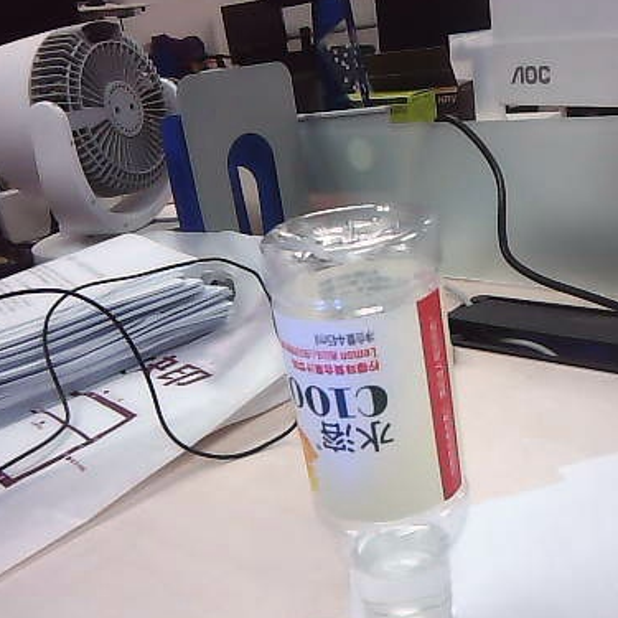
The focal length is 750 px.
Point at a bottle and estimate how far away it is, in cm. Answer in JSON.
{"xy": [351, 272], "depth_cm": 24.9}
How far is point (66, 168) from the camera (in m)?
0.839
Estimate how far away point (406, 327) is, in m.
0.259
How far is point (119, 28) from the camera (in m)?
0.884
